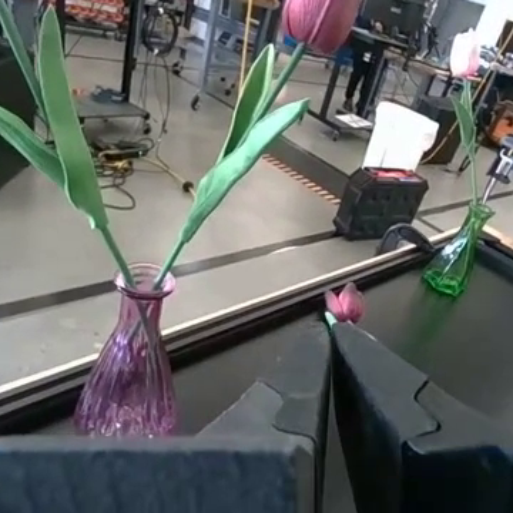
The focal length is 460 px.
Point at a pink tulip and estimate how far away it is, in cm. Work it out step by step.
Location: (321, 26)
Endpoints: (282, 27), (351, 27)
Size in pixels = 351 - 282 = 69 px
Real size ~ 3.1 cm
Depth = focal length * real size / size in pixels = 460 * 3.1 / 69 = 20.7 cm
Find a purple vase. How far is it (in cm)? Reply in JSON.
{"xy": [128, 405], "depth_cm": 29.5}
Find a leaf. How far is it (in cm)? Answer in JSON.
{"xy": [80, 180], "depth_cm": 22.6}
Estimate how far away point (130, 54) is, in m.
3.180
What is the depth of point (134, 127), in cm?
320.9
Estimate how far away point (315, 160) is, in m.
3.638
